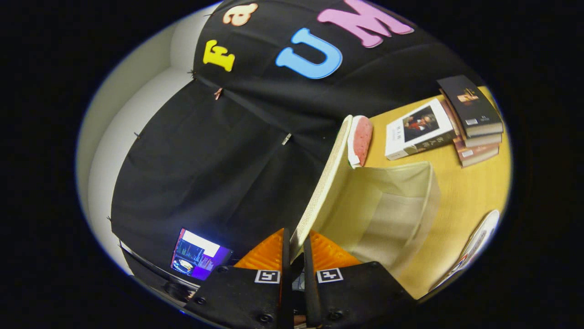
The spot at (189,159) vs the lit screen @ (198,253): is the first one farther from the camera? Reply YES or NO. YES
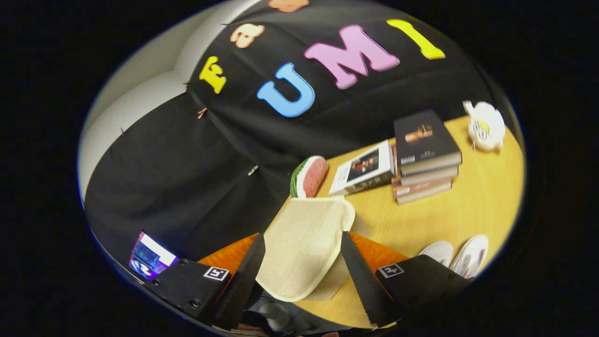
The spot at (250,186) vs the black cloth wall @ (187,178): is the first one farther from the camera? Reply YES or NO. YES
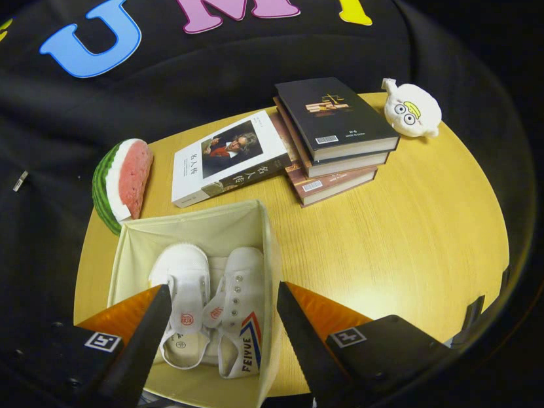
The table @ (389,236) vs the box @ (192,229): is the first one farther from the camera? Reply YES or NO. YES
